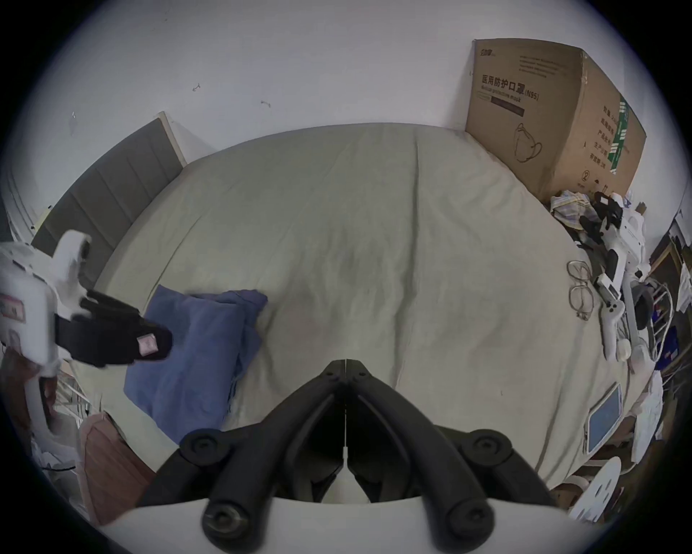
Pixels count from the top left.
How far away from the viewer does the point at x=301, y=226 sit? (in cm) 34.0
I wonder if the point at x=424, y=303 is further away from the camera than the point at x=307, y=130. No
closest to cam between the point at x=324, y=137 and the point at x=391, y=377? point at x=391, y=377
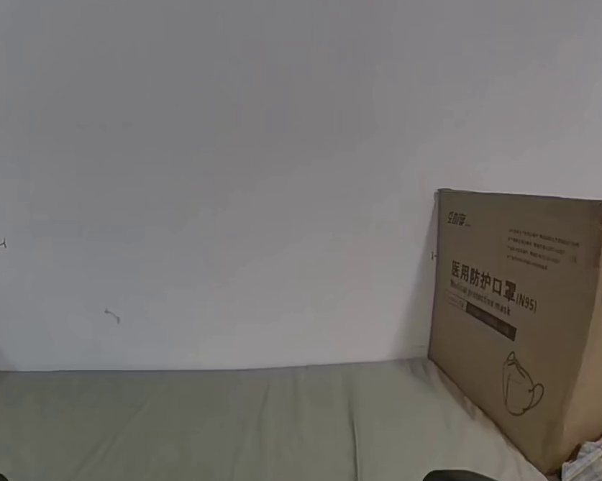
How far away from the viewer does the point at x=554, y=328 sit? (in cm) 66.8
